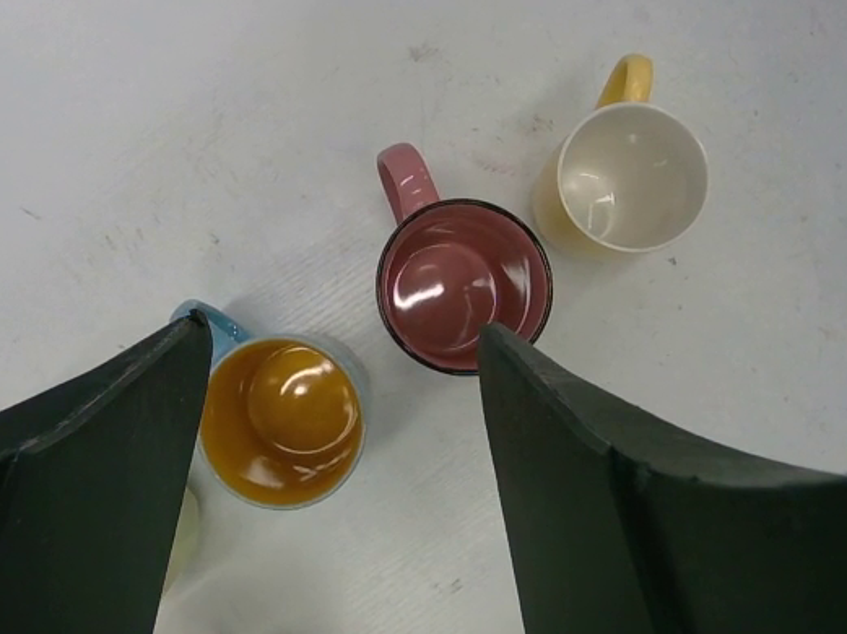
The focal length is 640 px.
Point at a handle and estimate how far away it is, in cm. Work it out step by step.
Position in the image: (405, 179)
Edge pixels: (393, 147), (417, 209)
Span in pixels = √((417 - 393)² + (209 - 147)²) = 66 px
Physical span ≈ 3.5 cm
Distance from the camera = focal length × physical span / span in pixels = 640 × 3.5 / 66 = 33.9 cm
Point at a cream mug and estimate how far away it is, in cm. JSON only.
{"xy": [621, 187], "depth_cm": 41.2}
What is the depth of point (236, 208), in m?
0.437
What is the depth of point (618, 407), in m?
0.094
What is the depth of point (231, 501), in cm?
41.6
